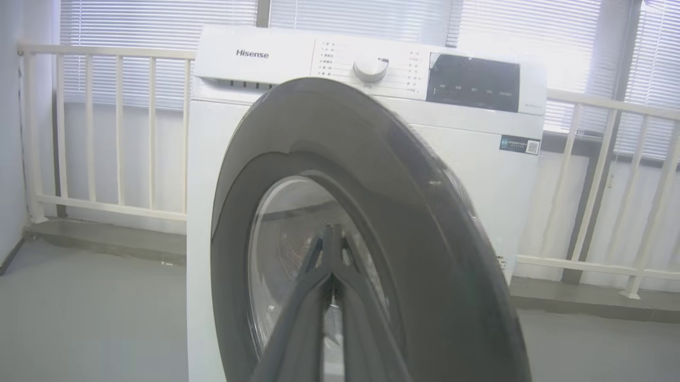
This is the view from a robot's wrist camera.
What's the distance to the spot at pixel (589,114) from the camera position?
That's 125.0 centimetres.

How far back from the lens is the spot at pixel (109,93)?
Looks like 132.3 centimetres.

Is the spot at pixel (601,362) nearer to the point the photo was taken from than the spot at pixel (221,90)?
Nope

